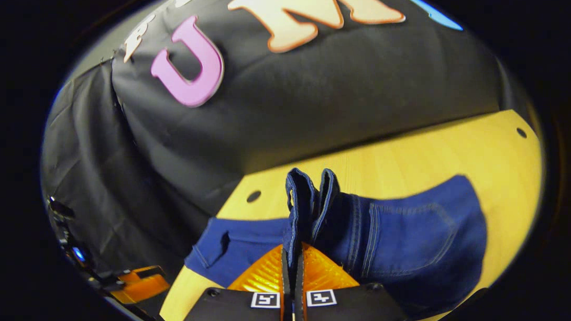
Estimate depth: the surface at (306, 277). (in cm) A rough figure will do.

8 cm.

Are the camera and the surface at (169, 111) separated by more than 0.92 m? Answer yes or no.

No.

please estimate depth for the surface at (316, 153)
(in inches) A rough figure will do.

Approximately 20 in.

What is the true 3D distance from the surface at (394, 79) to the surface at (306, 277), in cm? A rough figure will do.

Close to 45 cm.

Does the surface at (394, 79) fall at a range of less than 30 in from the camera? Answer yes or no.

Yes.

